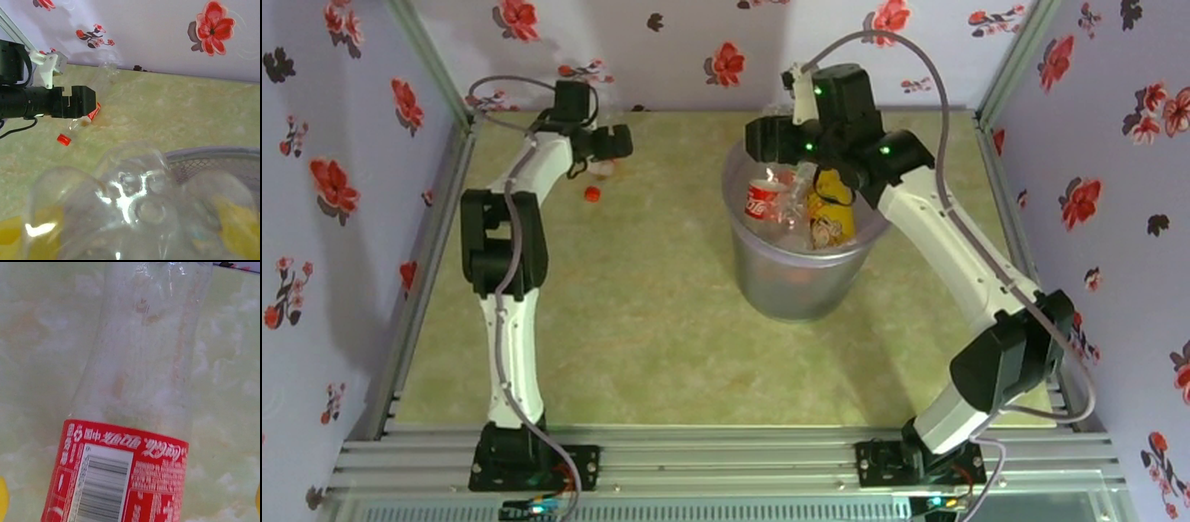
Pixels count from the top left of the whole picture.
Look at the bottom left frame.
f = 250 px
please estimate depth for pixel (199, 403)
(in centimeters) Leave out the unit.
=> 16.9
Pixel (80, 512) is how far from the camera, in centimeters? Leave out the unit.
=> 9.2
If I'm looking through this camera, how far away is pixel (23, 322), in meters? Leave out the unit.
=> 0.166
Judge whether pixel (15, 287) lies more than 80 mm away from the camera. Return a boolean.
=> True
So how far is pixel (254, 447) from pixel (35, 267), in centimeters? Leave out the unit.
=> 19.5
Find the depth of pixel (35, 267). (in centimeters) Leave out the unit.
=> 17.6
